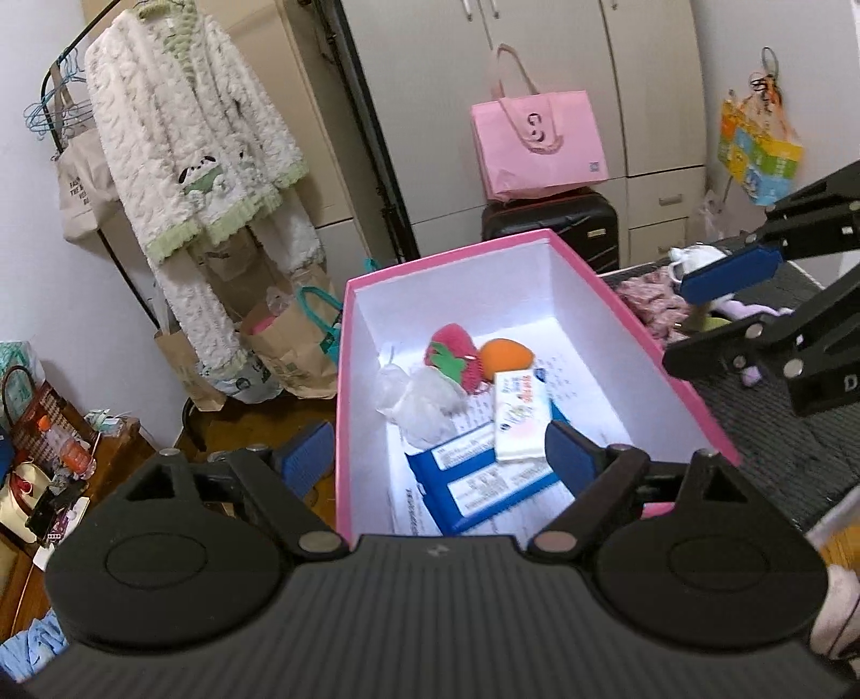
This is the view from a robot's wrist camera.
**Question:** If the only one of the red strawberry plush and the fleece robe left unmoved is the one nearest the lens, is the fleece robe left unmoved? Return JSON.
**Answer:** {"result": "no"}

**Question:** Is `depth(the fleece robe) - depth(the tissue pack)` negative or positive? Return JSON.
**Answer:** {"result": "positive"}

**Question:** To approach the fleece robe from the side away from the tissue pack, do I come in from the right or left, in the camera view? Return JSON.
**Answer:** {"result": "left"}

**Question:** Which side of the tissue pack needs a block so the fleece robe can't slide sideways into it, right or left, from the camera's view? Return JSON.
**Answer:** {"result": "left"}

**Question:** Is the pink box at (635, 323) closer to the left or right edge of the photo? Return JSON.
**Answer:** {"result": "right"}

